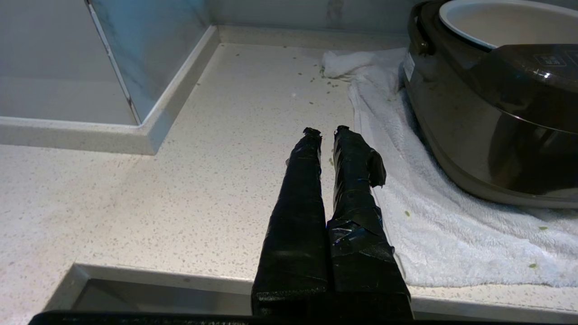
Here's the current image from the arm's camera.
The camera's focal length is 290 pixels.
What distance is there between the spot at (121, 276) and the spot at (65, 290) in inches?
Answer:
approximately 2.0 in
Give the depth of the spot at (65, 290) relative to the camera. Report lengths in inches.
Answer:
approximately 12.3 in
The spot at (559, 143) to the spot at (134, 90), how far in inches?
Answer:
approximately 18.9 in
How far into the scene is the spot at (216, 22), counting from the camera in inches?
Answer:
approximately 27.3 in
